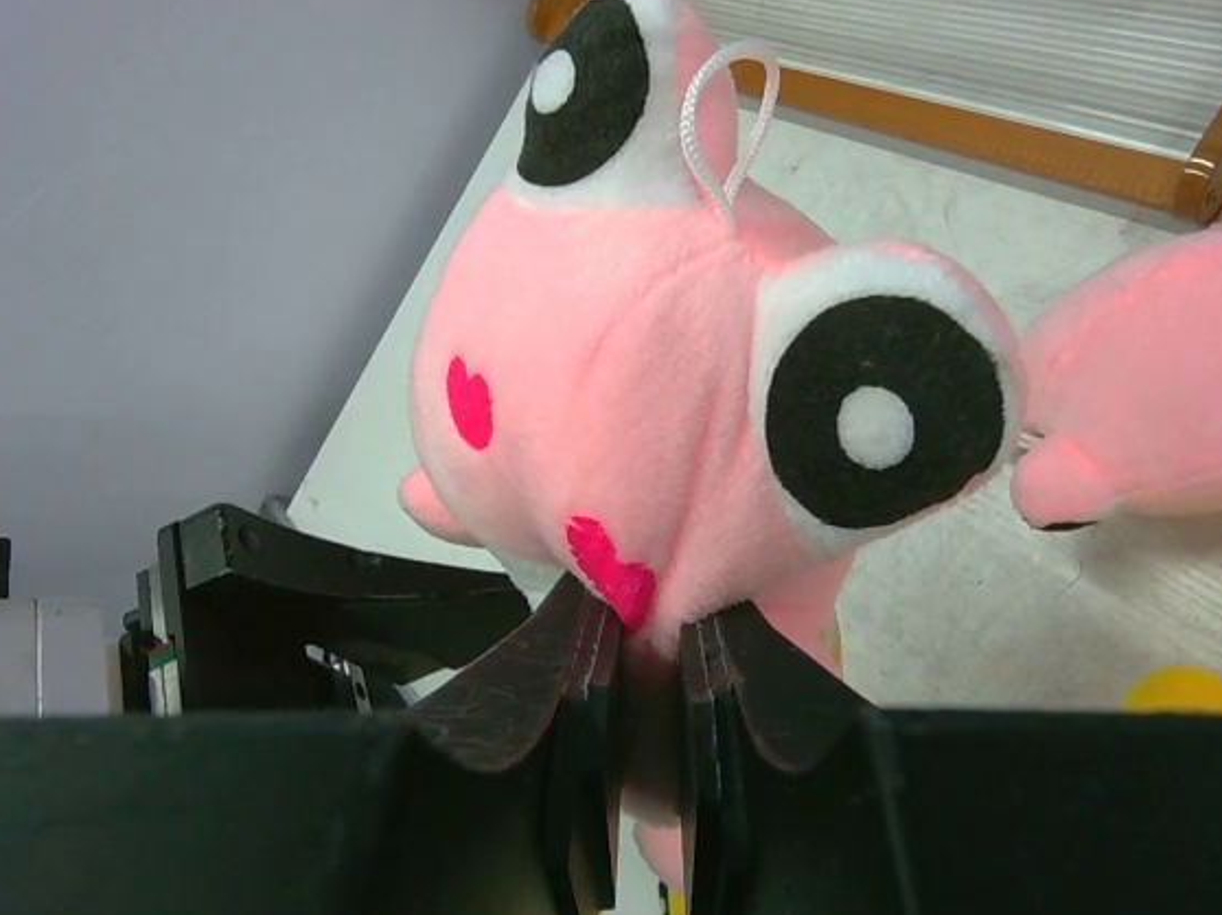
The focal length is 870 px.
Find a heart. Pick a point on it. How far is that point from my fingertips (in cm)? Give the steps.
Where the fingertips would meet: at (637, 561), depth ≈ 14.9 cm
Heart: at (623, 581), depth ≈ 11.2 cm
Forward = object depth - fingertip depth = 11.2 - 14.9 = -3.7 cm
Right of the fingertips ≈ -0.1 cm
Down from the fingertips ≈ -0.2 cm
Total distance = √(forward² + right² + down²) = √((-3.7)² + (-0.1)² + (-0.2)²) = 3.7 cm
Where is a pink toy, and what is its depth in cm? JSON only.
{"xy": [1188, 390], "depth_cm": 27.7}
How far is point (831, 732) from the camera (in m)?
0.073
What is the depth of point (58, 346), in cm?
57.7
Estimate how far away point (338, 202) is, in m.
0.656
